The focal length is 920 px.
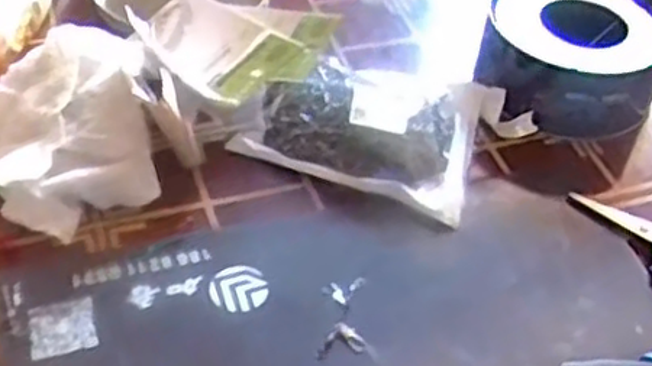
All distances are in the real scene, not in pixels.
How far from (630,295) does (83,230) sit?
0.278 m

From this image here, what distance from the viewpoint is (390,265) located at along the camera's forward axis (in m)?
0.453

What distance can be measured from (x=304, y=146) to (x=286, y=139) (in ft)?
0.038

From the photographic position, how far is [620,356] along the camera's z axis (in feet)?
1.405

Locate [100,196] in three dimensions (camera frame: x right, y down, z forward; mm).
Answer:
(-113, 6, 469)

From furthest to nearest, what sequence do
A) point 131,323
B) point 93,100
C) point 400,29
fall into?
point 400,29, point 93,100, point 131,323

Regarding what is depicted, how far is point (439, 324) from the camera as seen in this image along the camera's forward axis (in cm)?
43.6

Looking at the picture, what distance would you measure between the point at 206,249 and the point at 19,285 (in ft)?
0.289

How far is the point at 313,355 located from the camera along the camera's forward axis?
0.419 metres

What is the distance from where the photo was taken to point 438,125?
0.516 m

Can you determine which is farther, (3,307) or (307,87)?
(307,87)

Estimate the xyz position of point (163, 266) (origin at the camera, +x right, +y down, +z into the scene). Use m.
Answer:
(-0.079, 0.040, 0.451)

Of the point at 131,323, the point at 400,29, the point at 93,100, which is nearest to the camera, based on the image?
the point at 131,323

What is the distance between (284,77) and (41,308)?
182 mm

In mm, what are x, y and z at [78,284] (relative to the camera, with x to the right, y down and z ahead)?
(-117, 48, 443)

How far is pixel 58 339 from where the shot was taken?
420 millimetres

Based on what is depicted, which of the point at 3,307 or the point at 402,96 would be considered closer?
the point at 3,307

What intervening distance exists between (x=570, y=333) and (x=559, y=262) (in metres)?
0.042

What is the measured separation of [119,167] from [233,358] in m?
0.120

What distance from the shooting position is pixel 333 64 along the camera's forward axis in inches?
20.68

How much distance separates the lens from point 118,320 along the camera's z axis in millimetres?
429

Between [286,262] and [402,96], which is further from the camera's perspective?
[402,96]

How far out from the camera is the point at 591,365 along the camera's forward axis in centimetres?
40.5
